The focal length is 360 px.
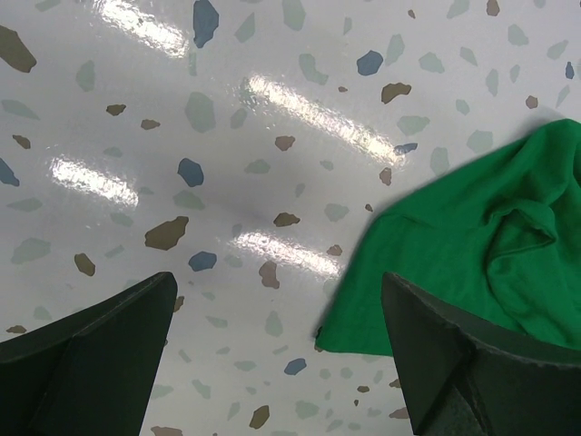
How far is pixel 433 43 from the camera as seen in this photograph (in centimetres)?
19.9

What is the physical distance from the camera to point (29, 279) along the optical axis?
0.183m

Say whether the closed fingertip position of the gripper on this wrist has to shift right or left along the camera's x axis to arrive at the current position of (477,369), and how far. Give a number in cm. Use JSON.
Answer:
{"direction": "right", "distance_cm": 4.5}

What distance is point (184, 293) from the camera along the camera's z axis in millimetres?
206

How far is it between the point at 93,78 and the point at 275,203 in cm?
10.8

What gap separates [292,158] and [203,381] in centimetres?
15.2

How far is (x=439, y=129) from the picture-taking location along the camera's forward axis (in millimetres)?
215

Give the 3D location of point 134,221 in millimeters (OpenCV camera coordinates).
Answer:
(-86, 0, 188)

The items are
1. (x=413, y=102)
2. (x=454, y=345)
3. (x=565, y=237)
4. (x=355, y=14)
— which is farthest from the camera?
(x=565, y=237)

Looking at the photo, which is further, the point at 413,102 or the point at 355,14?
the point at 413,102

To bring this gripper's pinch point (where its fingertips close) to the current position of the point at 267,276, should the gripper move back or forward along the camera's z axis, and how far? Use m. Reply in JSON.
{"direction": "forward", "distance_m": 0.067}

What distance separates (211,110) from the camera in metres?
0.181

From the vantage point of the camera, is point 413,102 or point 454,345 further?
point 413,102

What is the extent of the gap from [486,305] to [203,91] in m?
0.242

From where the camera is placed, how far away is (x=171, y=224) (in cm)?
19.3

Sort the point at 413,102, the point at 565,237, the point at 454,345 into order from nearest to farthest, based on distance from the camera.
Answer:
the point at 454,345 → the point at 413,102 → the point at 565,237

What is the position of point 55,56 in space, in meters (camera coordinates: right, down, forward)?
(-0.109, -0.074, 0.159)

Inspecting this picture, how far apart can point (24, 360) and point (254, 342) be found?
172 millimetres

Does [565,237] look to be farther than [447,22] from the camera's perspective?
Yes

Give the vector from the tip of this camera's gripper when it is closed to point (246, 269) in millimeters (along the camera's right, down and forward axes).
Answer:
(-22, 4, 63)

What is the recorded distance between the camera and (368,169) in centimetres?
21.2

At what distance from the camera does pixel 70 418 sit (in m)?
0.078

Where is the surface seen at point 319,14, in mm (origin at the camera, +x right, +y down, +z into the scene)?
(12, -106, 180)

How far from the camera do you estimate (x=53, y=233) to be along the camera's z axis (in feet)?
0.589

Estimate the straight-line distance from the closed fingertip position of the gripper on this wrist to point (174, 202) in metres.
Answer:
0.079

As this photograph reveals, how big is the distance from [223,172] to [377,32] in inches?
4.42

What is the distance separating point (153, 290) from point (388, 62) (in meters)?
0.168
